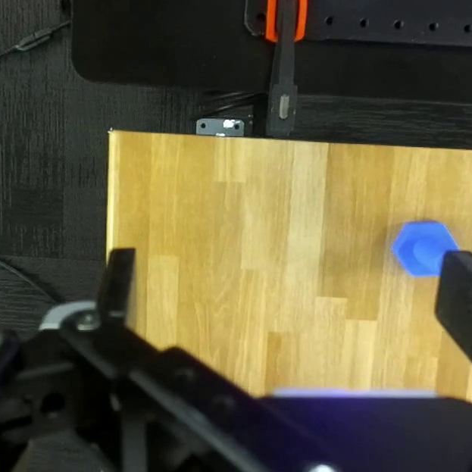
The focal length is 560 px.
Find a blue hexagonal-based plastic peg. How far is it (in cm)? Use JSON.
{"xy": [424, 242], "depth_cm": 45.1}
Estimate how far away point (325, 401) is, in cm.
9.6
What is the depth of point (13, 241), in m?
1.296
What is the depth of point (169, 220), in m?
0.490
